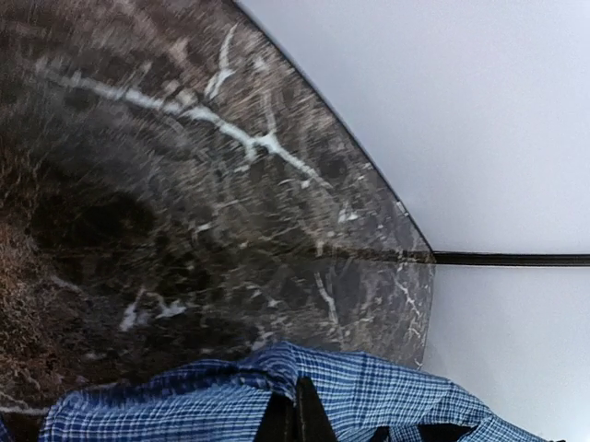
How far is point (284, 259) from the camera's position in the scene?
0.27 metres

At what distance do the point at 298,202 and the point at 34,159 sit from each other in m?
0.21

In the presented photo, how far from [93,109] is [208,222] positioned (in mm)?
100

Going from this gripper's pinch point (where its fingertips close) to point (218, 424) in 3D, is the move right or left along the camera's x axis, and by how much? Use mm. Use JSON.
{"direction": "left", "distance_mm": 41}

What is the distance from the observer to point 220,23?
0.663ft

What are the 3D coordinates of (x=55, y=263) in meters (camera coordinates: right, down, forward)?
(-0.110, 0.020, 0.122)

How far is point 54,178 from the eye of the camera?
0.12 m

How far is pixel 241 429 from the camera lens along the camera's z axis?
0.15 m

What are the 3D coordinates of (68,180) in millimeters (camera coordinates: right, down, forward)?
(-106, -20, 127)

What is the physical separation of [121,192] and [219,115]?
90mm

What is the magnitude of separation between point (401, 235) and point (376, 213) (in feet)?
0.42

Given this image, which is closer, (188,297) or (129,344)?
(129,344)

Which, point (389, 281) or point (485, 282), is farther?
point (485, 282)

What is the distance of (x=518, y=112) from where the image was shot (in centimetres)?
28.5

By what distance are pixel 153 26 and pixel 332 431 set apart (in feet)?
0.71

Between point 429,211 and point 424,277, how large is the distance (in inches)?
7.09

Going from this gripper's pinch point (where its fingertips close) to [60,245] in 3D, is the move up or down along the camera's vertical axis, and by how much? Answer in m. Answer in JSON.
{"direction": "up", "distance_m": 0.043}

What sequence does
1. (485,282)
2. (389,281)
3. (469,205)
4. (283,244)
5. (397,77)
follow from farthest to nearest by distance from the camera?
1. (485,282)
2. (469,205)
3. (389,281)
4. (397,77)
5. (283,244)

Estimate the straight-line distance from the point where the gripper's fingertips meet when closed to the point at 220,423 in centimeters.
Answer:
9.1

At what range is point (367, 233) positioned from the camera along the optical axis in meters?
0.41

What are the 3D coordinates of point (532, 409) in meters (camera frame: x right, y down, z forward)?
(0.673, 0.513, 0.575)

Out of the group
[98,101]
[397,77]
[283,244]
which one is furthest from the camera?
[397,77]

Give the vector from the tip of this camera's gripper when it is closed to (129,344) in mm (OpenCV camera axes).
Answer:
(-90, 14, 59)

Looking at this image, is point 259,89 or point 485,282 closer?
point 259,89

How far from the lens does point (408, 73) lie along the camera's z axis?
286 mm

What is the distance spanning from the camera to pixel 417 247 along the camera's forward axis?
2.057 feet

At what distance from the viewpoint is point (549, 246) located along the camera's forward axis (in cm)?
63.8
